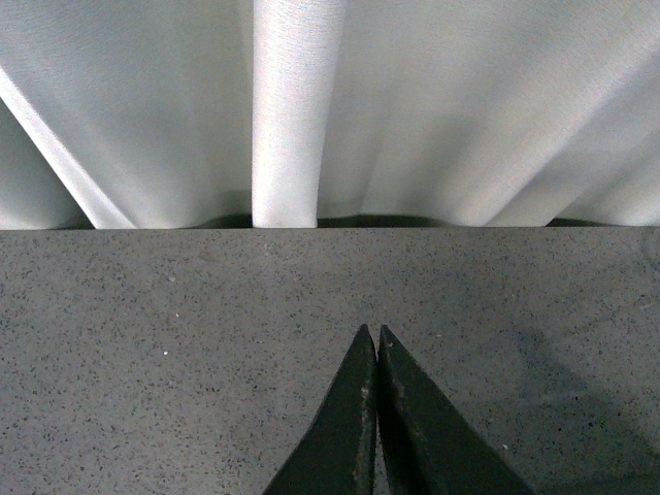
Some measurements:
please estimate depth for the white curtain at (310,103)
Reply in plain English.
Approximately 21.2 cm.
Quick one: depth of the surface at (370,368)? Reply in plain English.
Roughly 8.1 cm from the viewpoint.
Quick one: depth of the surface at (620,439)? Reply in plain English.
The camera is 31.0 cm from the surface at (620,439).
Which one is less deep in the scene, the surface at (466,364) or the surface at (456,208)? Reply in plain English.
Closer: the surface at (466,364)
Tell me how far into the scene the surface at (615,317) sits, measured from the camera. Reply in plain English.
Its depth is about 36.2 cm.
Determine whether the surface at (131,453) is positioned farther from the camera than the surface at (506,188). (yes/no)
no
